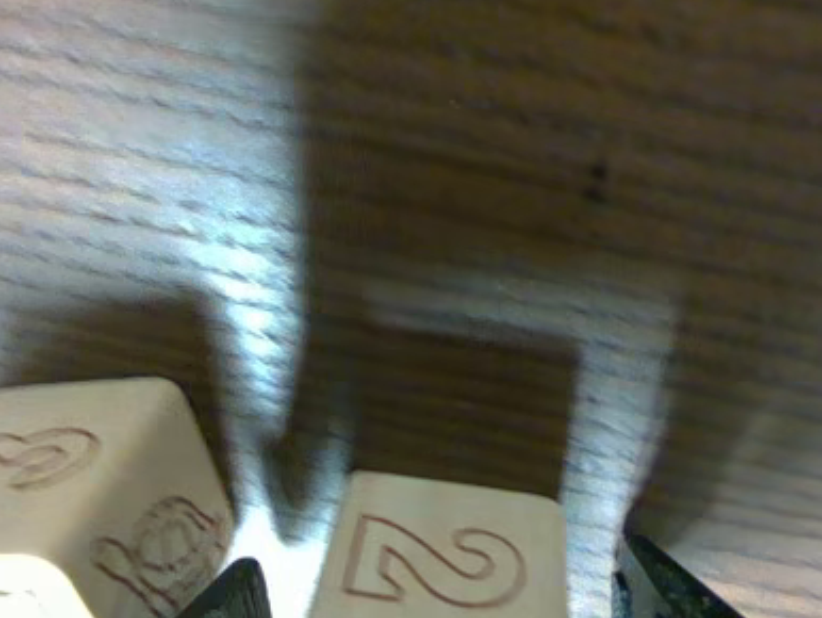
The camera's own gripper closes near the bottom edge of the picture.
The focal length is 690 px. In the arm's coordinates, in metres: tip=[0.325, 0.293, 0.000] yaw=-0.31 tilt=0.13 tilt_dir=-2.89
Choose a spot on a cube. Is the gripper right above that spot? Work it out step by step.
Cube: at (39, 544)
Going straight down, the gripper lands at: (428, 560)
Offset right in the image ≈ -0.034 m
Offset up in the image ≈ 0.028 m
Image right, in the arm's axes = (cos(yaw), sin(yaw)) = (cos(-0.31), sin(-0.31)) = (0.952, -0.305)
Image up, in the arm's axes = (-sin(yaw), cos(yaw)) = (0.305, 0.952)
Move = offset right × image right + offset up × image up = -0.034 × (0.952, -0.305) + 0.028 × (0.305, 0.952) = (-0.024, 0.037) m
Target = tip + move = (0.325, 0.293) + (-0.024, 0.037) = (0.301, 0.330) m
Distance to move = √((-0.024)² + 0.037²) = 0.044 m
Lined up (within 0.02 m)? 0.044 ≥ 0.02, so no
